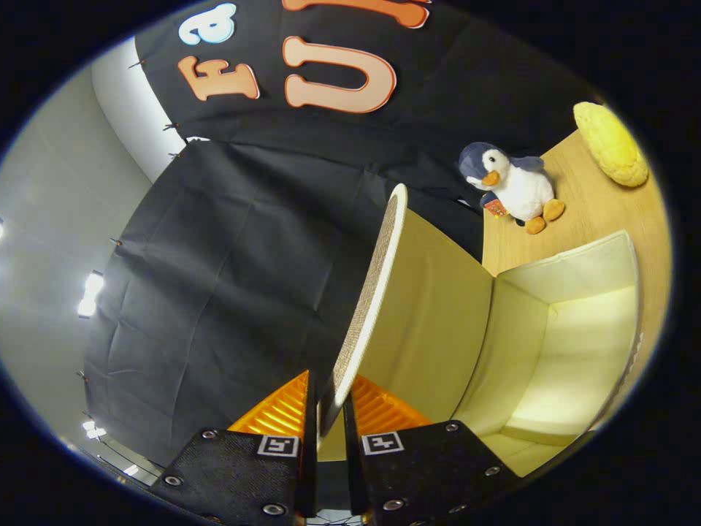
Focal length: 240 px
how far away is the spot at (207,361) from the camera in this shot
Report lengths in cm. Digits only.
66.3
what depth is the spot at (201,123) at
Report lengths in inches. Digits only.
29.2
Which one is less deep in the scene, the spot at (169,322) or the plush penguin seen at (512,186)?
plush penguin seen at (512,186)
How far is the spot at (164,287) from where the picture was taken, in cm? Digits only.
71.1
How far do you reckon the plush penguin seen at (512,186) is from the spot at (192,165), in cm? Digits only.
123.4
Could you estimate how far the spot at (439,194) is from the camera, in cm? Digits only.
83.2
